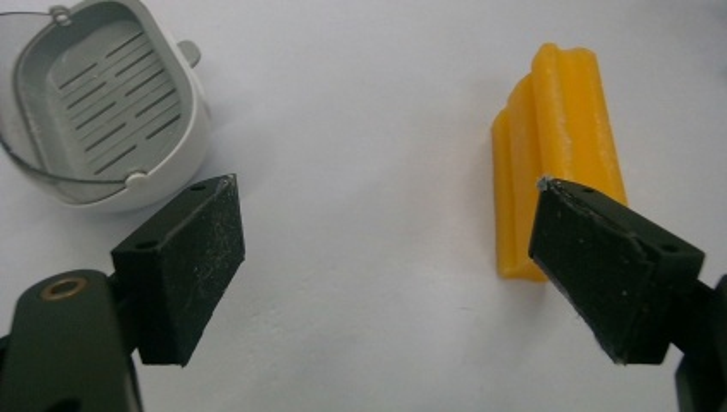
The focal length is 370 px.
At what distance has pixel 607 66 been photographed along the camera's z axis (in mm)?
282

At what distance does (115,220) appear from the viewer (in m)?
0.209

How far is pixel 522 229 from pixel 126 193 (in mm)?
190

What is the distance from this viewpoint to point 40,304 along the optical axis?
62mm

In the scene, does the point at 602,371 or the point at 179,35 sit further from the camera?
the point at 179,35

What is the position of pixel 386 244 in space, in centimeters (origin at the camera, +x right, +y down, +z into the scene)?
(1.3, 2.2, 21.2)

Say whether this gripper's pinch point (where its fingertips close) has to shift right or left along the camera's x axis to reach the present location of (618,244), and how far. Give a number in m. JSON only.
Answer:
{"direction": "right", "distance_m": 0.045}

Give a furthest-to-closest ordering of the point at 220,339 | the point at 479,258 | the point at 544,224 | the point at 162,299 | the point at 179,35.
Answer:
1. the point at 179,35
2. the point at 479,258
3. the point at 220,339
4. the point at 544,224
5. the point at 162,299

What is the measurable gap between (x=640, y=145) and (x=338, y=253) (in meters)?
0.220

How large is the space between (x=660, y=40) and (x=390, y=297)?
307 mm

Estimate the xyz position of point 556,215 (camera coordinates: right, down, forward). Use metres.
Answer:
(0.047, 0.002, 0.091)

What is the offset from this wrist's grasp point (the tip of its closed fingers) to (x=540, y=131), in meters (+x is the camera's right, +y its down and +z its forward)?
(0.080, -0.031, 0.070)

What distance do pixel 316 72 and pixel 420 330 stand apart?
0.604 feet

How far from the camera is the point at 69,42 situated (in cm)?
21.4

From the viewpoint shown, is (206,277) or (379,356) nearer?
(206,277)

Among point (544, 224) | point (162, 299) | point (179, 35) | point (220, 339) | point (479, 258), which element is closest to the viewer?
point (162, 299)

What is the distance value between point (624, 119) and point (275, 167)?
0.245 metres

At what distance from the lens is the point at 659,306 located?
68 mm

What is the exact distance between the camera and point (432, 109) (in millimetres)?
255

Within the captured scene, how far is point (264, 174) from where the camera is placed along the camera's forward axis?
0.742ft

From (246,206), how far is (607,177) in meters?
0.183

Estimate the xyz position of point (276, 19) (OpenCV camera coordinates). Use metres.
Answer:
(-0.066, -0.142, 0.282)

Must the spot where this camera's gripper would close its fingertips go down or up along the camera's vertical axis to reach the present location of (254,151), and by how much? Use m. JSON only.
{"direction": "up", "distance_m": 0.029}

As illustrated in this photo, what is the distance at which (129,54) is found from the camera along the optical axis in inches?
8.19

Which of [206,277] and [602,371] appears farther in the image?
[602,371]

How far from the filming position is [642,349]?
7.0 centimetres

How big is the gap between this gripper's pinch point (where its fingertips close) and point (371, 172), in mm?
124
